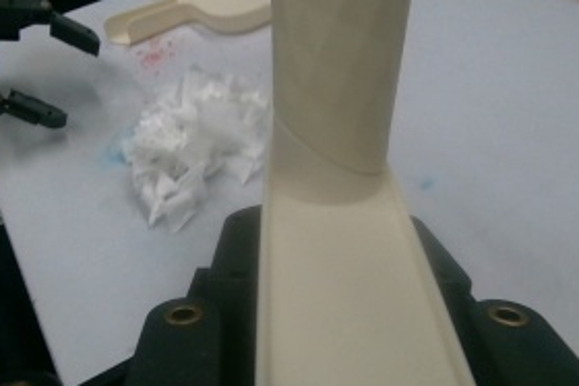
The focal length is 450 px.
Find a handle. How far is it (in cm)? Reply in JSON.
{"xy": [129, 27], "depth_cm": 43.1}
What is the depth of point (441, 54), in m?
0.364
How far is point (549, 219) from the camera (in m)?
0.244
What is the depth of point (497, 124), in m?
0.299
